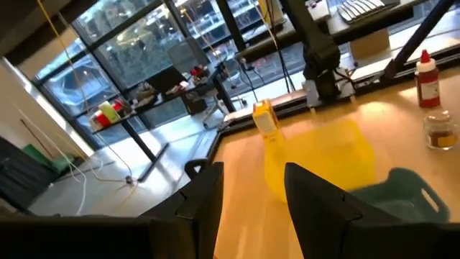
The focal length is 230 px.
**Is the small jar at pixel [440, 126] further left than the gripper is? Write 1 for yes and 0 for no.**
0

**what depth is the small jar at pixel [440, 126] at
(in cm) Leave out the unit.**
36.7

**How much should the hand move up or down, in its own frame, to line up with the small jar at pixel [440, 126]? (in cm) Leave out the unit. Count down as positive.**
6.1

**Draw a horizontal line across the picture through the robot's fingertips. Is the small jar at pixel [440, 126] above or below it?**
above

